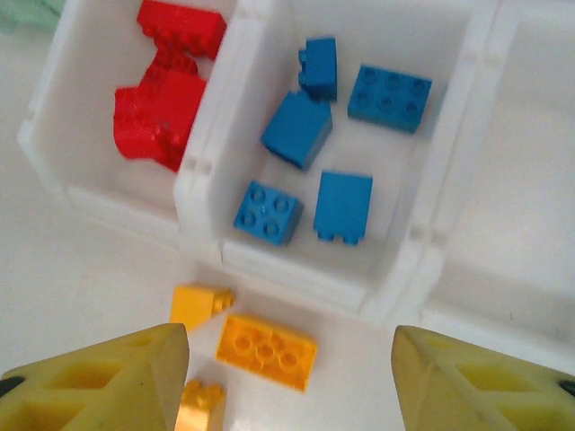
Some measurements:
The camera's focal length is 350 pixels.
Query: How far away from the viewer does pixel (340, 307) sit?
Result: 8.3 in
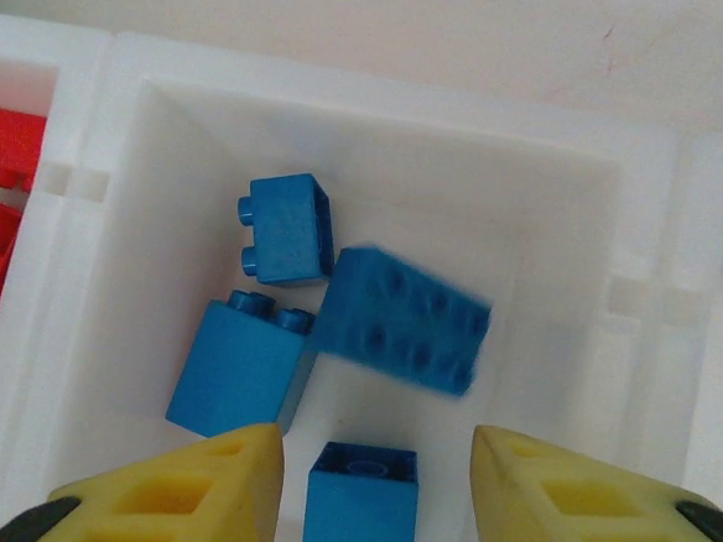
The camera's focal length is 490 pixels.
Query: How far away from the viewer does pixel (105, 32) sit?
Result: 4.3 in
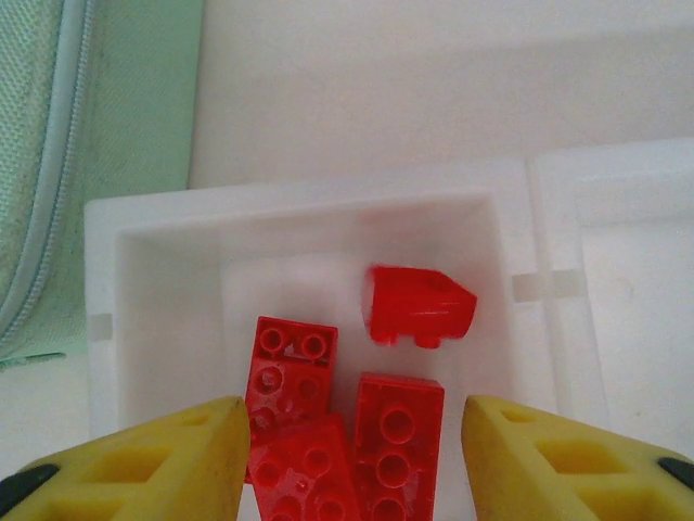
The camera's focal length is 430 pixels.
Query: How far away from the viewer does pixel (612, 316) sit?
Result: 7.0 in
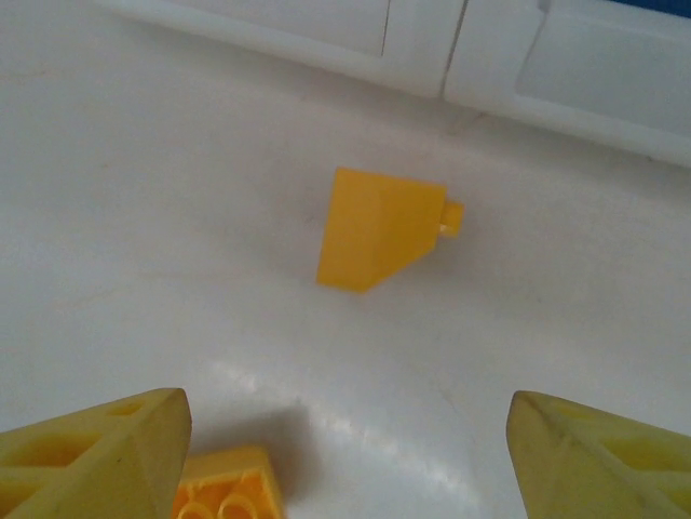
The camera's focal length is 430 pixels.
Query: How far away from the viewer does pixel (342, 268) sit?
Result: 4.4 in
